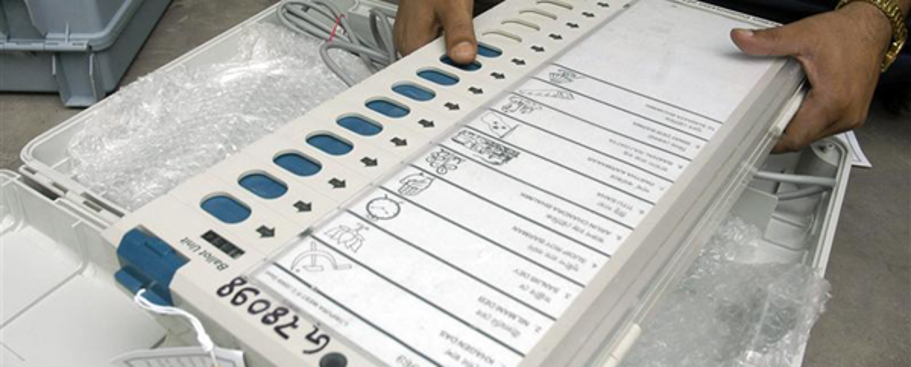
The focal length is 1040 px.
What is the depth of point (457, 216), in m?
0.687
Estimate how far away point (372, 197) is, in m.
0.694
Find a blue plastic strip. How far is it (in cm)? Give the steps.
Position in the image: (148, 266)
Endpoints: (126, 234), (172, 305)
Size in the image = sqrt((172 - 126)^2 + (305 - 234)^2) = 85 px
Actual size ≈ 5.2 cm
Distance = focal length * actual size / size in the image = 1040 * 5.2 / 85 = 63.6 cm
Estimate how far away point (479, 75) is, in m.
0.833
